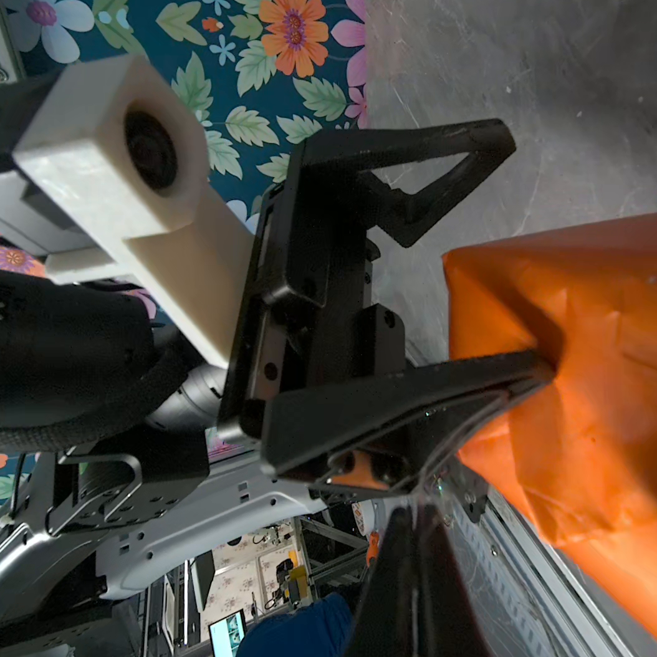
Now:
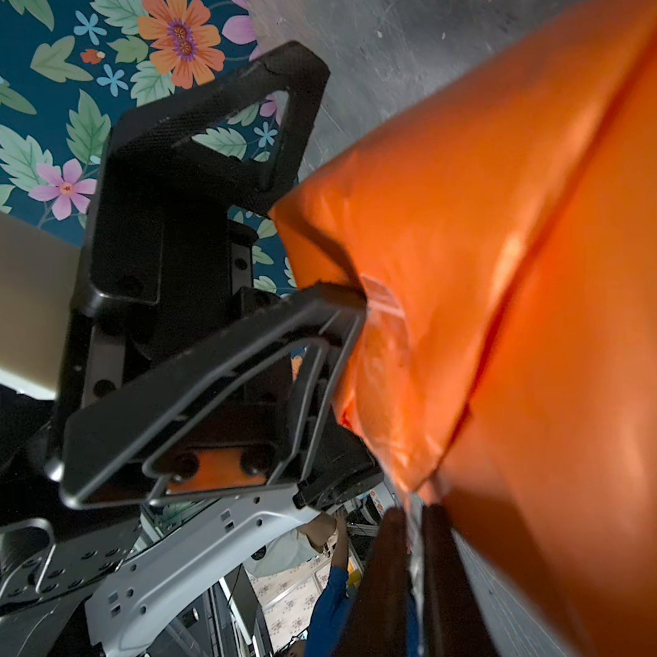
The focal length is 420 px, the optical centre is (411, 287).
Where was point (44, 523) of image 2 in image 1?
[135, 462]
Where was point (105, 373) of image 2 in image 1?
[272, 357]
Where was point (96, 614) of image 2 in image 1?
[106, 548]
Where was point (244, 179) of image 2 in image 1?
[393, 208]
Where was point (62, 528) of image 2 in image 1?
[148, 470]
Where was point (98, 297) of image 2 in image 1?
[283, 289]
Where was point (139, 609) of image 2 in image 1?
[146, 553]
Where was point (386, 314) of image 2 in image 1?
[587, 389]
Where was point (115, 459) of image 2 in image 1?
[317, 447]
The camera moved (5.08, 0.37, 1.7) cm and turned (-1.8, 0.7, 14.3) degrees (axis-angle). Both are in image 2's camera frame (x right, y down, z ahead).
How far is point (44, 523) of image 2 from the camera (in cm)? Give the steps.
In image 1: (135, 462)
Lens distortion: small, but non-square pixels can throw off triangulation
Depth ≈ 18.8 cm
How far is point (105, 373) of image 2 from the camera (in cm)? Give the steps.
In image 1: (272, 357)
Lens distortion: small
With the camera's turn undone = (272, 357) rotated by (1.8, -0.7, -14.3) degrees = (287, 377)
Shift in x = 287 - 105 = 182 px
Pixels from centre = 287 - 411 = -124 px
Depth = (focal length × move right - pixels from centre × move ahead) / shift = (420 × 5.08 - (-124) × 1.7) / 182 = (2133.6 - (-210.8)) / 182 = 2344.4 / 182 = 12.9 cm
